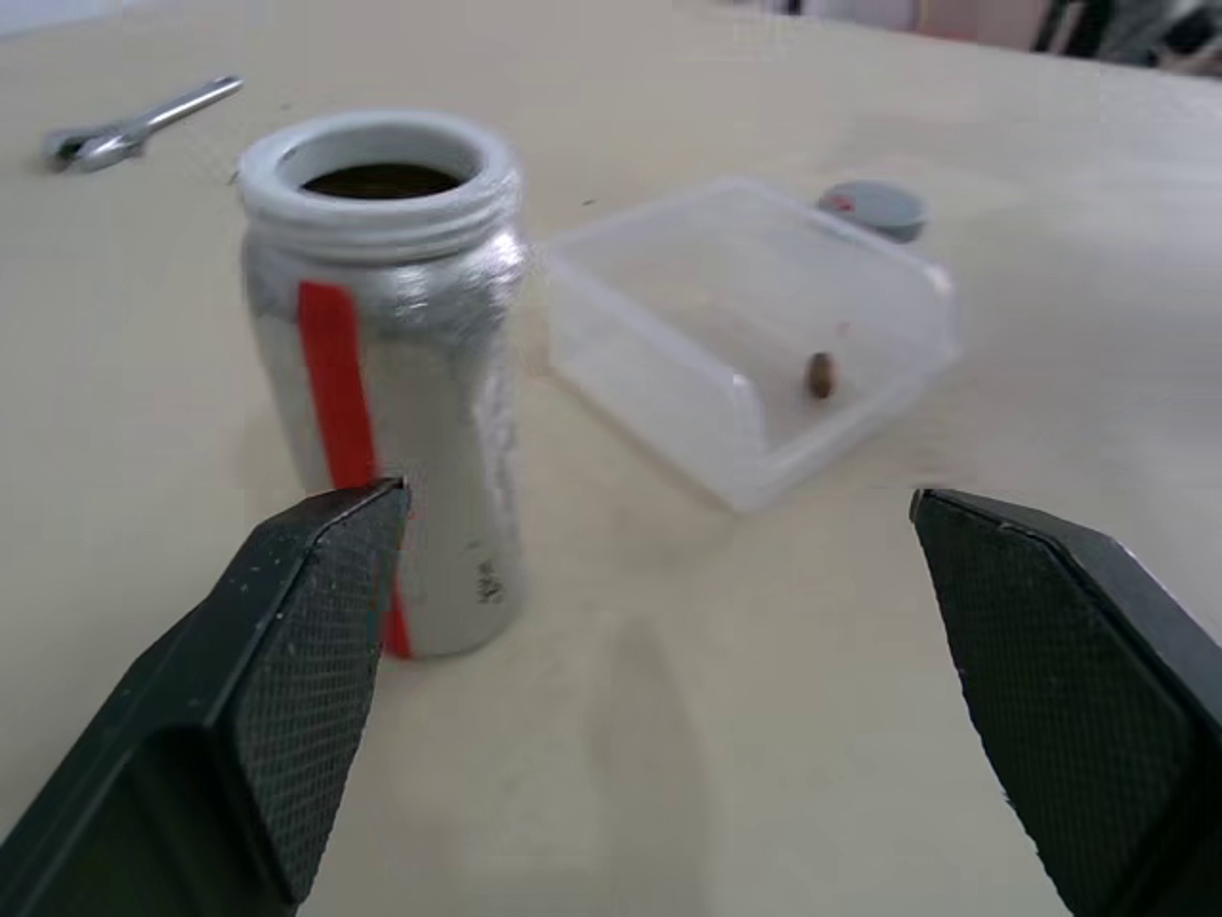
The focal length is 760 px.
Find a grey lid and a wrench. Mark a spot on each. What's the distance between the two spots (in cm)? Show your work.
Grey lid: pixel (884, 209), depth ~ 36.8 cm
Wrench: pixel (79, 148), depth ~ 36.8 cm
Offset across the image ~ 39.7 cm
Depth offset = 36.8 - 36.8 = 0.0 cm
Distance = sqrt(offset across the image**2 + depth offset**2) = sqrt(39.7**2 + 0.0**2) = 39.7 cm
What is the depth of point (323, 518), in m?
0.079
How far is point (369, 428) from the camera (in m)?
0.134
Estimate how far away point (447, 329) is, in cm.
12.6
